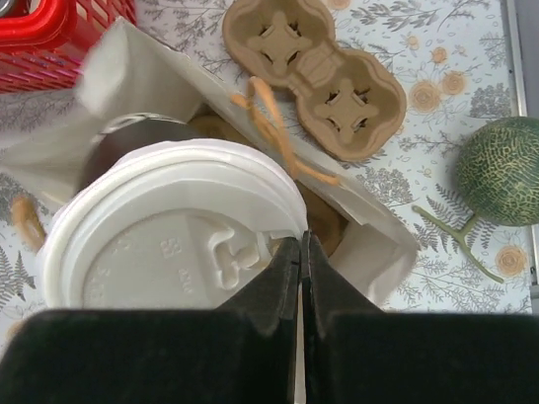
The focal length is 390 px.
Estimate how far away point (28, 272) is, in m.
0.46
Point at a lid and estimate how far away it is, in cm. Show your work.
Position in the image: (179, 226)
Edges: (55, 223), (306, 223)
Span in pixels = 306 − 55 = 251 px
Real span ≈ 8.4 cm
Distance from the camera = focal length × real span / span in pixels = 390 × 8.4 / 251 = 13.1 cm
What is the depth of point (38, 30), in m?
0.22
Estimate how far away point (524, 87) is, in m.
0.51
